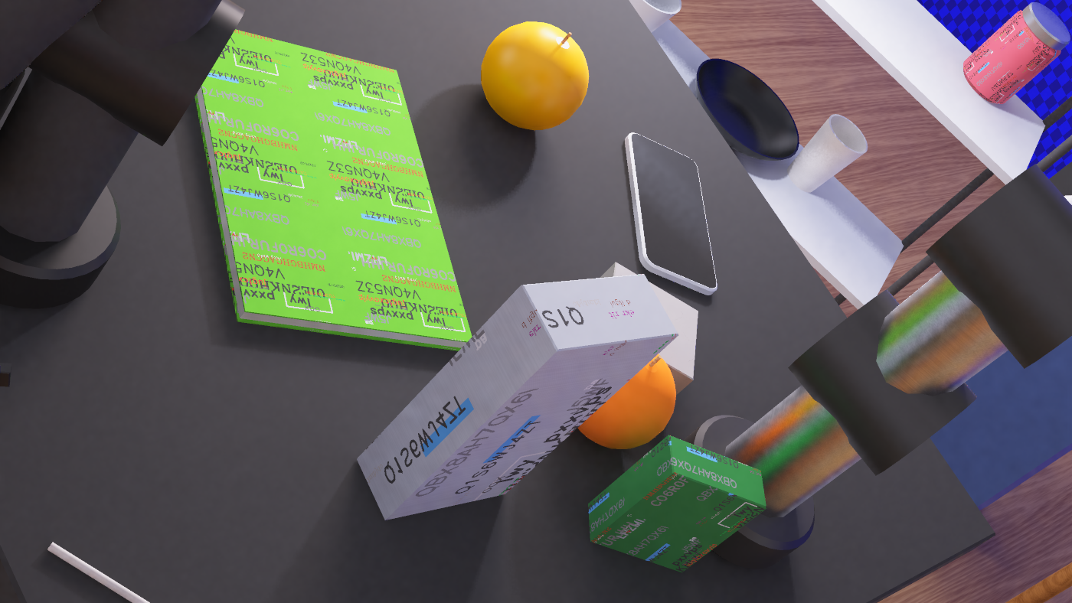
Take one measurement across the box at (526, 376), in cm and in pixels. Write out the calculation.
Real size: about 20.0 cm
Opposite edges: (381, 510), (638, 274)
Size in the image = sqrt((638 - 381)^2 + (510 - 274)^2) = 349 px
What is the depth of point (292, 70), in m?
1.061
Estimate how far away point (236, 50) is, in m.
1.041
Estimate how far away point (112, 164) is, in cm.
79.5
